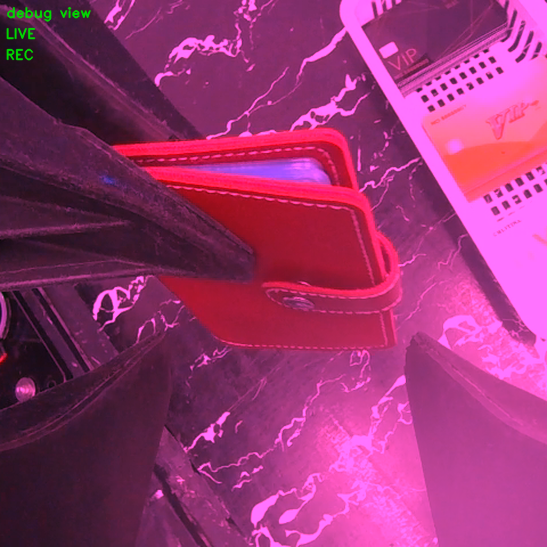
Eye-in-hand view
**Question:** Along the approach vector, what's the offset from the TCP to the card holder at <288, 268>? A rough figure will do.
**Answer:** around 8 mm

